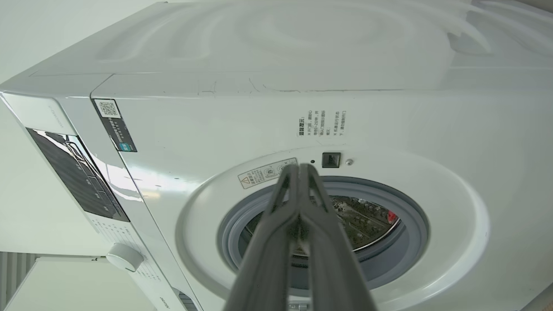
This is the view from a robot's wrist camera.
### Give me the depth of the spot at pixel <516, 176>. Give it in metres. Tell me briefly.
0.311 meters, roughly.

### Let me know the depth of the spot at pixel <406, 291>. Give it in metres. Tell me briefly.
The camera is 0.542 meters from the spot at pixel <406, 291>.

### Compare the depth of the spot at pixel <75, 299> and the spot at pixel <171, 176>; which is closer to the camera? Tell me briefly.
The spot at pixel <171, 176> is nearer the lens.

### Taking depth into account, what's the distance between the spot at pixel <171, 176> and the spot at pixel <516, 176> (metres)? Tell me briefly.
Best guess: 0.418 meters.

### Depth-wise, which is further back, the spot at pixel <341, 82> or the spot at pixel <155, 202>? Tell me briefly.
My answer is the spot at pixel <155, 202>.

### What's the depth of the spot at pixel <105, 169> in this frame (metres)? Tell me briefly.
Maybe 0.344 meters.

### Roughly how far is the spot at pixel <406, 291> from the spot at pixel <341, 82> in the actual scene (metres)? Tell me briefly.
Approximately 0.489 meters.

